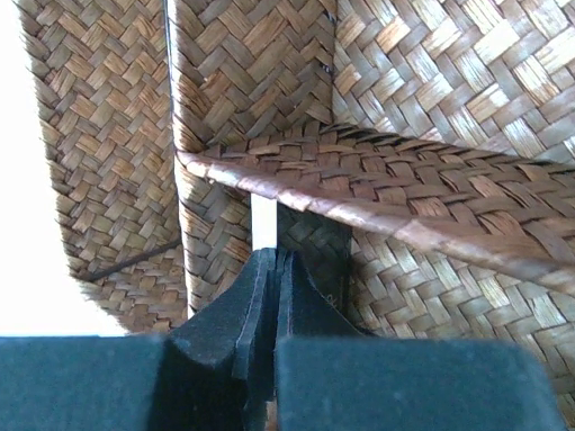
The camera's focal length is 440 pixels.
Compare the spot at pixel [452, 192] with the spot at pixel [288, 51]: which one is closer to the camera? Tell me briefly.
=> That would be the spot at pixel [452, 192].
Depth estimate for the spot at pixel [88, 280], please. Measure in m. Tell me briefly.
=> Roughly 0.239 m from the viewpoint.
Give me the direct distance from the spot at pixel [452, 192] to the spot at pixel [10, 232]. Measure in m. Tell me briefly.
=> Close to 0.403 m.
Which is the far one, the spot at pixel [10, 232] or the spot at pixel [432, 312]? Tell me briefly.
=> The spot at pixel [10, 232], I'd say.
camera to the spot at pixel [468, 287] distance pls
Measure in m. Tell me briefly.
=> Estimated at 0.168 m.
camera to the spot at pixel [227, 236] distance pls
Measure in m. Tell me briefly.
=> It's roughly 0.162 m from the lens.
